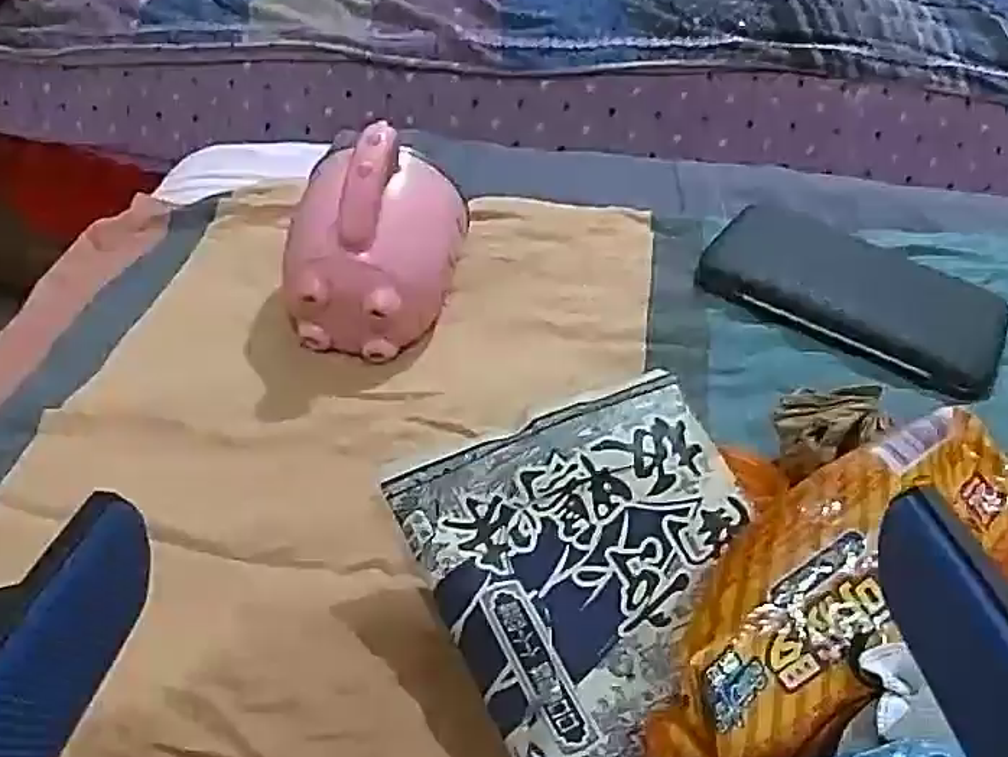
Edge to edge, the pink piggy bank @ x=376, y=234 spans 2.8in.
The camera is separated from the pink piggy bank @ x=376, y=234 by 14.0in.
